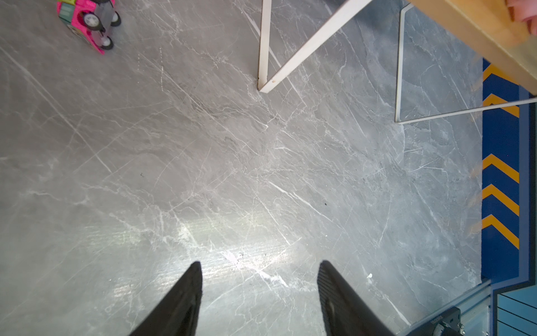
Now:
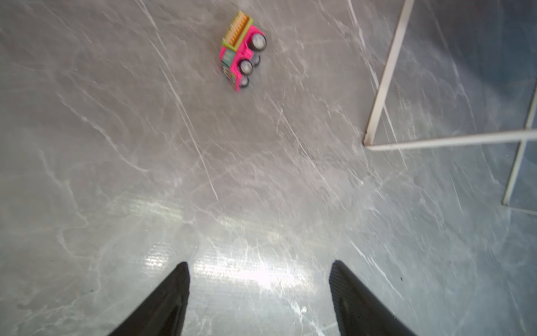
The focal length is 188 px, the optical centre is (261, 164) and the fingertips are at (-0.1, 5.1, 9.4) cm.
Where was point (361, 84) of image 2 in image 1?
[242, 33]
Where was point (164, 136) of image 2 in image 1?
[18, 115]
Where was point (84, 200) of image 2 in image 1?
out of view
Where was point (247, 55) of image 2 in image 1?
[89, 8]
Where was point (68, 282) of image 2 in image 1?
out of view
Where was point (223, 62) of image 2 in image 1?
[62, 18]
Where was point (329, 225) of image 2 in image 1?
[244, 172]
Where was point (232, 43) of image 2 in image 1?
out of view
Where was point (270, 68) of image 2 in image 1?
[136, 26]
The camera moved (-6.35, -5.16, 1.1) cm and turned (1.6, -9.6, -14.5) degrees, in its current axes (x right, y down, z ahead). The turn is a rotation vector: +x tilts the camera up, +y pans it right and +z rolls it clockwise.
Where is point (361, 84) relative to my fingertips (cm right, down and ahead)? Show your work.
Match in image 1: (242, 33)
Lens distortion: small
Corrected for the turn = (242, 33) rotated by (-1.6, 9.6, 14.5) degrees = (306, 43)
Disparity in x = 306 − 361 = -55 px
Pixels from centre = 306 − 261 = 45 px
Depth = (focal length × move right − pixels from centre × move ahead) / disparity = (188 × (-6.35) − 45 × 1.1) / (-55) = (-1193.8 − 49.5) / (-55) = -1243.3 / (-55) = 22.6 cm
Right of the camera ≈ 12.0 cm
Down from the camera ≈ -8.9 cm
From the fingertips = (right, down, depth) − fingertips = (12.0, -8.9, 22.6) − (-0.1, 5.1, 9.4) = (12.1, -14.0, 13.2) cm
Between the fingers? no
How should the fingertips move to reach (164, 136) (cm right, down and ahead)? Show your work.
Match in image 1: (18, 115)
Lens distortion: small
Corrected for the turn = (18, 115) rotated by (-1.6, 9.6, 14.5) degrees = (104, 82)
Disparity in x = 104 − 164 = -60 px
Pixels from centre = 104 − 261 = -157 px
Depth = (focal length × move right − pixels from centre × move ahead) / disparity = (188 × (-6.35) − (-157) × 1.1) / (-60) = (-1193.8 − (-172.7)) / (-60) = -1021.1 / (-60) = 17.0 cm
Right of the camera = (x − centre x) × depth / focal length = (164 − 261) × 17.0 / 188 = -8.8 cm
Down from the camera = (y − centre y) × depth / focal length = (136 − 164) × 17.0 / 188 = -2.5 cm
From the fingertips = (right, down, depth) − fingertips = (-8.8, -2.5, 17.0) − (-0.1, 5.1, 9.4) = (-8.7, -7.6, 7.6) cm
Between the fingers? no
